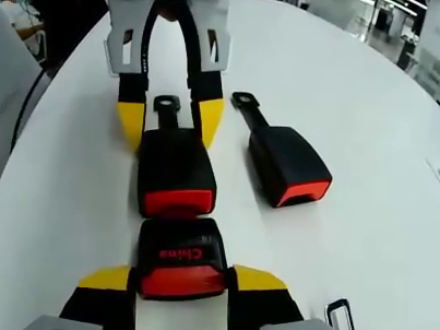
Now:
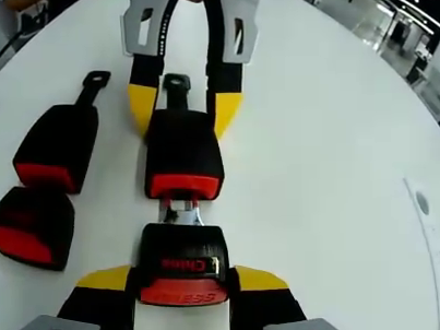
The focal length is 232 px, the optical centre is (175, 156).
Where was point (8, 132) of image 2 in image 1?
[87, 161]
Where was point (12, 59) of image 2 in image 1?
[51, 85]
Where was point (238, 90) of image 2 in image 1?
moved
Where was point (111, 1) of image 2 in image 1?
hidden
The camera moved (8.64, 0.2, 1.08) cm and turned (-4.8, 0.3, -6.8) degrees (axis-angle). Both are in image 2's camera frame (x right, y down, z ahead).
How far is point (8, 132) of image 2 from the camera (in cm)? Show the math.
In image 1: (87, 161)
Lens distortion: too large to triangulate
Depth ≈ 18.5 cm
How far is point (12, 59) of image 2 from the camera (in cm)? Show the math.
In image 1: (51, 85)
Lens distortion: too large to triangulate
Depth ≈ 27.4 cm
